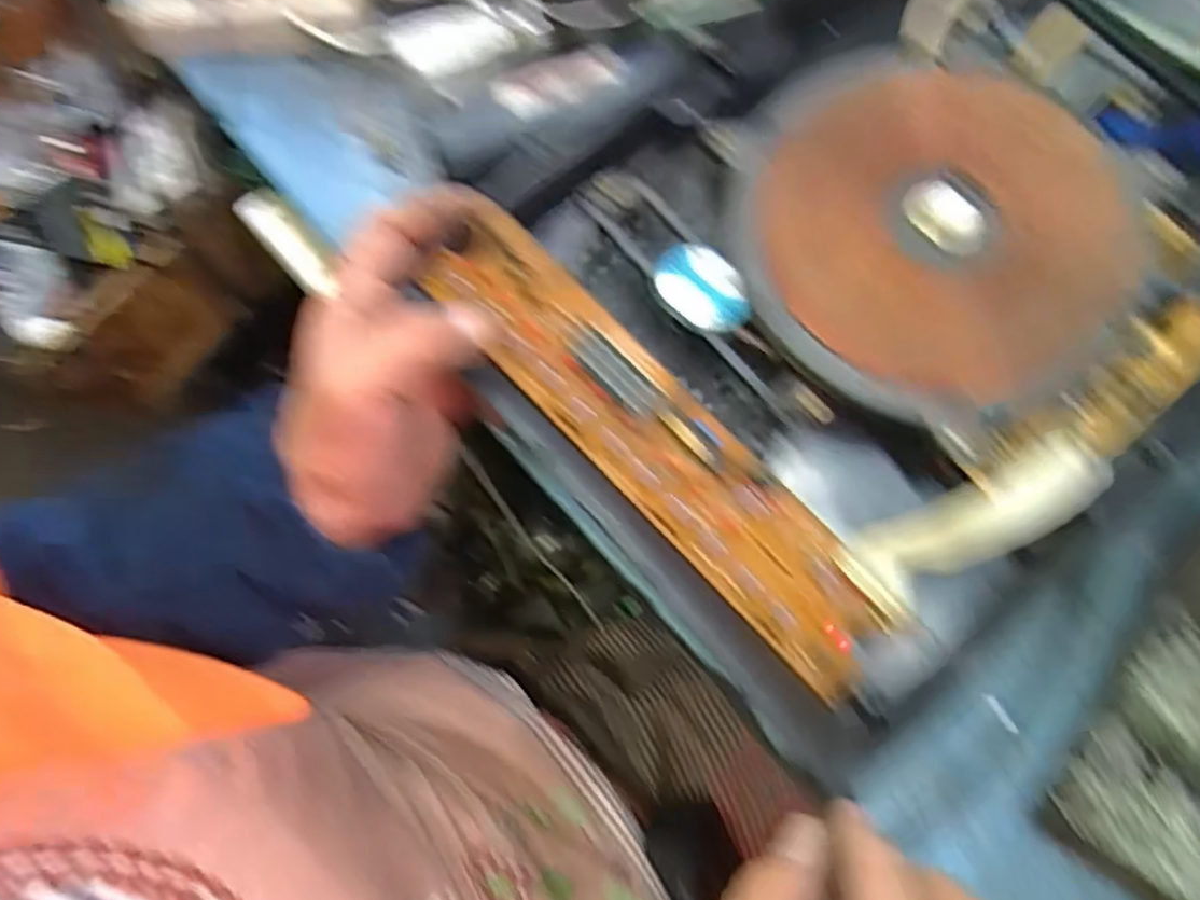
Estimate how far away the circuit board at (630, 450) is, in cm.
31.1
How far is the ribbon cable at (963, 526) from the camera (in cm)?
28.9
